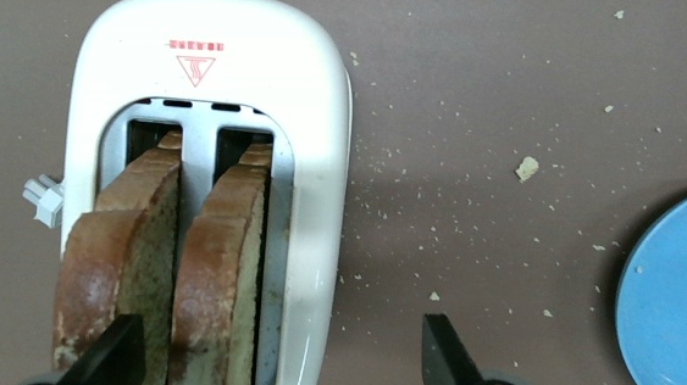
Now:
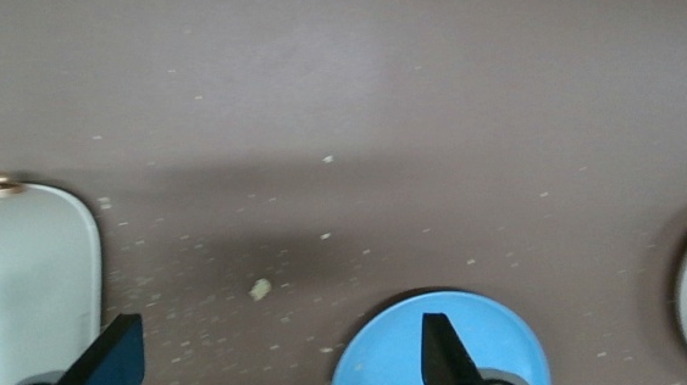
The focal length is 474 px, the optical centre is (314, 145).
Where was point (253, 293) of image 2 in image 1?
[516, 173]
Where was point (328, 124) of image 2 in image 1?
out of view
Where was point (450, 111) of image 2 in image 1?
out of view
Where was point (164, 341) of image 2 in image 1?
[409, 225]
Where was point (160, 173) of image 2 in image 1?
[418, 27]
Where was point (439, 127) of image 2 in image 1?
out of view
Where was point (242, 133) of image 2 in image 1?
out of view
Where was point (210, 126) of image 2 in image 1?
out of view
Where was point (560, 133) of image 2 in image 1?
out of view
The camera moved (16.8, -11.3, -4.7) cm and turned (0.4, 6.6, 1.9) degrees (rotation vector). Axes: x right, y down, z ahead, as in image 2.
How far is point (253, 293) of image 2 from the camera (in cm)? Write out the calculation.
In image 1: (516, 173)
Lens distortion: small
With the camera's turn undone = (516, 173) rotated by (-0.4, -6.6, -1.9) degrees = (455, 170)
Disparity in x = 455 − 253 = 202 px
Pixels from centre = 455 − 314 = 141 px
Depth = (focal length × move right − pixels from centre × move ahead) ÷ disparity = (474 × 16.8 − 141 × (-4.7)) ÷ 202 = (7963.2 − (-662.7)) ÷ 202 = 8625.9 ÷ 202 = 42.7 cm
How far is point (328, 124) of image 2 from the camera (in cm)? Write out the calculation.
In image 1: out of view, so can't triangulate
Estimated depth ≈ 41.7 cm
